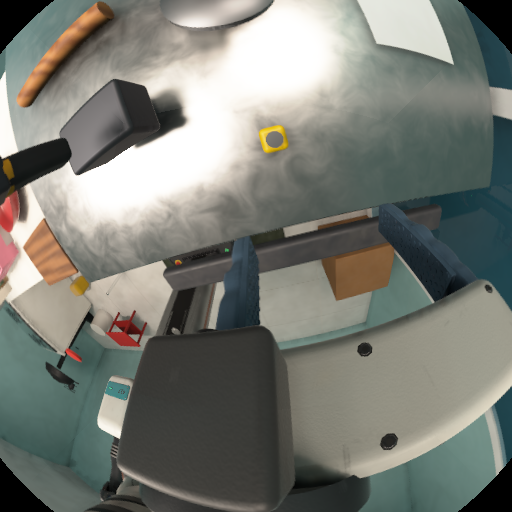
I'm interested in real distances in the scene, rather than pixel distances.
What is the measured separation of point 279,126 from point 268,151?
4.0 centimetres

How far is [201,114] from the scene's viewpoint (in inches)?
9.28

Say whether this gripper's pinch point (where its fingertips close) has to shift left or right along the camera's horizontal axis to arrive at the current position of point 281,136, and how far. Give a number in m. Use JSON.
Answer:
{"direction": "right", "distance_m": 0.034}

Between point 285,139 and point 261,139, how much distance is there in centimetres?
3.3

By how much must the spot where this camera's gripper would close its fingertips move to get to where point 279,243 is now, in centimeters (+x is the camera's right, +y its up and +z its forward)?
(4.4, 1.7, 22.2)

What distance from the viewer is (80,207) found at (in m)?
0.311

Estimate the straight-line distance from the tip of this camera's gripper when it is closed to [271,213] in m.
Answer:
0.214

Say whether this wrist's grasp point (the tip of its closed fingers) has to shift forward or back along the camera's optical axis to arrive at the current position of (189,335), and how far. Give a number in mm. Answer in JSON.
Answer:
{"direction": "back", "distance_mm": 99}

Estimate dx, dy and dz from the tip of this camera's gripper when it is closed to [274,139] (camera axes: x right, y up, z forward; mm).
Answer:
(25, 149, 92)

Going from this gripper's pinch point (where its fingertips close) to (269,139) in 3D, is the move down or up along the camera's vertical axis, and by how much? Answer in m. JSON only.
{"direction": "up", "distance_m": 0.149}

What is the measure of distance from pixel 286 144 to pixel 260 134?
0.038 meters

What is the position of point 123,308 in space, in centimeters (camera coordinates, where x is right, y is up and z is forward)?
(-167.9, -66.5, 203.7)

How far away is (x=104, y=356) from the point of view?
277.4 centimetres

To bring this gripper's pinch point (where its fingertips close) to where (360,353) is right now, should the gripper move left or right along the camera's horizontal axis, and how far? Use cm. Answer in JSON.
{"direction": "right", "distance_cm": 2.8}

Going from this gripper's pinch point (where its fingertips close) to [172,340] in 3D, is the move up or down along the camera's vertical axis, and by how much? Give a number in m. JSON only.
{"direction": "down", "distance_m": 0.024}

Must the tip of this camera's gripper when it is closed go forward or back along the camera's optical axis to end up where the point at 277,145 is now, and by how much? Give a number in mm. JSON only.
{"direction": "forward", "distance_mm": 97}

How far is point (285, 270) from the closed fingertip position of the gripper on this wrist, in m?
1.531

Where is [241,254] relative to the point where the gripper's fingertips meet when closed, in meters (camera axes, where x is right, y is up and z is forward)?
(-0.008, -0.005, -0.022)

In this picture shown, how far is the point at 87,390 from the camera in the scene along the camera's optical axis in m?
2.096

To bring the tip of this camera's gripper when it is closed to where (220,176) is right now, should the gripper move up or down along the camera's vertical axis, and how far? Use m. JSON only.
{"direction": "up", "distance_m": 0.123}
